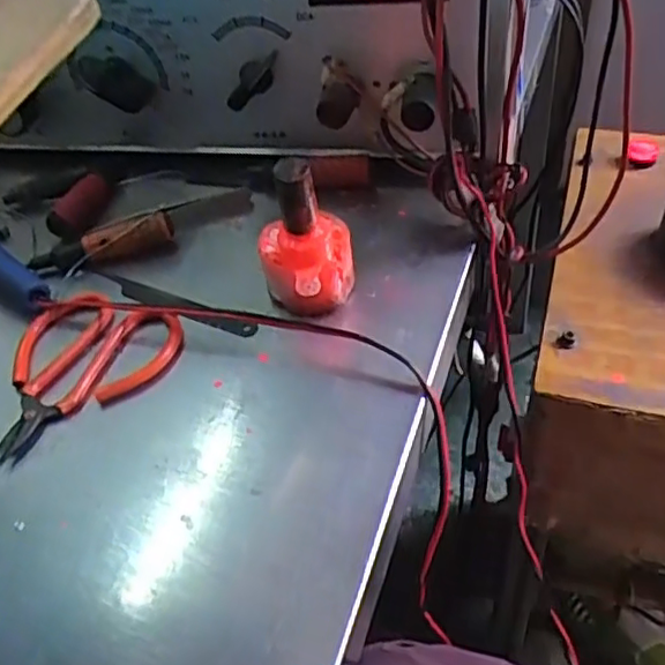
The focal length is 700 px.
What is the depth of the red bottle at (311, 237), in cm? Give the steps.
Opposite edges: (293, 157), (311, 316)
Real size ~ 8.0 cm
Size in the image = sqrt((311 - 293)**2 + (316 - 157)**2) = 160 px
Distance from the camera = focal length * real size / size in the image = 700 * 8.0 / 160 = 35.0 cm
